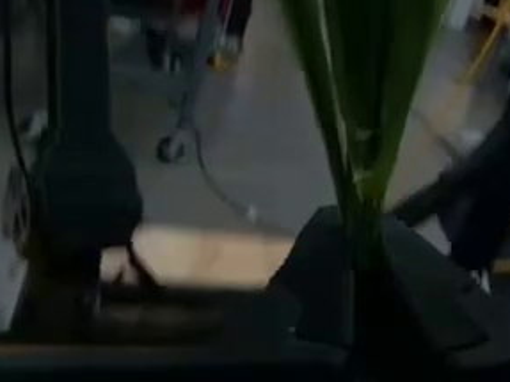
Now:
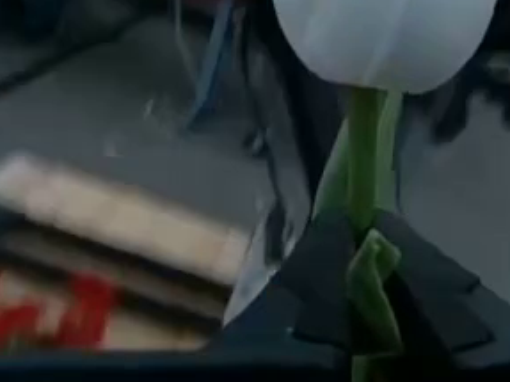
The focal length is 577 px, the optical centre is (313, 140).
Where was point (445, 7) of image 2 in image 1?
moved
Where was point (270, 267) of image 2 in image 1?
[11, 239]
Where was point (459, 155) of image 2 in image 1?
[258, 106]
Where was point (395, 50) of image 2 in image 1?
moved
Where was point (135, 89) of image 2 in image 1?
out of view
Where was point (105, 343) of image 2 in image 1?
out of view
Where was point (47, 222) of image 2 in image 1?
out of view
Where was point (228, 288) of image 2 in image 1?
out of view
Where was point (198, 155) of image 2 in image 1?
out of view
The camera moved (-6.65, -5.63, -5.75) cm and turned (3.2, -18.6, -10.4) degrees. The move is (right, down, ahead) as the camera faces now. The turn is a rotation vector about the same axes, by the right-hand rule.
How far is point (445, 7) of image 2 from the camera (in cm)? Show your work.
Match in image 1: it moved, so can't triangulate
Depth by eye ≈ 8.6 cm
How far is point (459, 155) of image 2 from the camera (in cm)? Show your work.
Match in image 1: (258, 106)
Lens distortion: small
Without the rotation = (258, 106) rotated by (-3.2, 18.6, 10.4) degrees = (451, 146)
Parallax in y = 146 - 155 = -9 px, too small to triangulate
Depth by eye ≈ 338.6 cm
